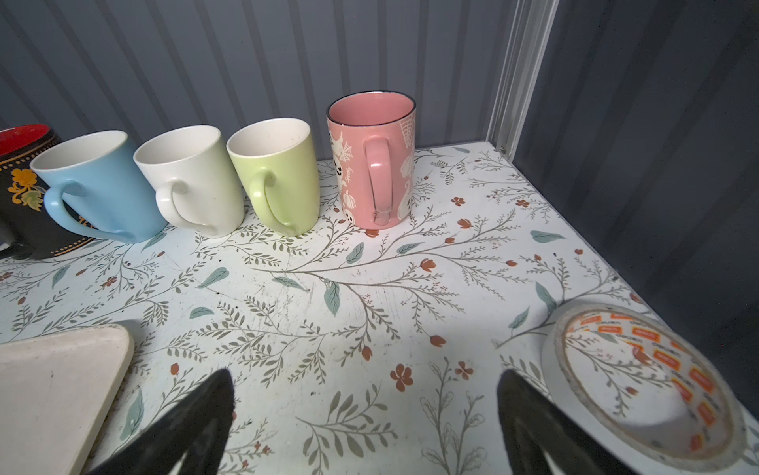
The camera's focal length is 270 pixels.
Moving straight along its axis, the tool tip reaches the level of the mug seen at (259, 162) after 17.1 centimeters.
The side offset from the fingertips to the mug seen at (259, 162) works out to 9.7 centimeters left.
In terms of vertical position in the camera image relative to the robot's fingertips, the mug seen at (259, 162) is further up.
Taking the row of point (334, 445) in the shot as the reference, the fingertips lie above it.
